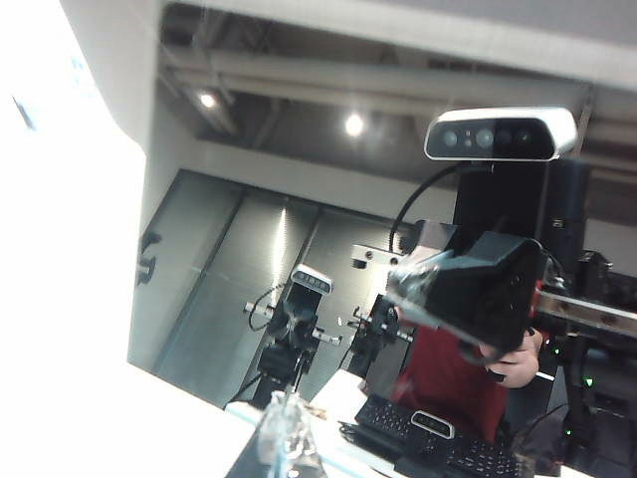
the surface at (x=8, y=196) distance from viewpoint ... 36.9 cm.
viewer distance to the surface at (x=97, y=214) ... 35.3 cm.
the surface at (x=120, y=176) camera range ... 38.2 cm.
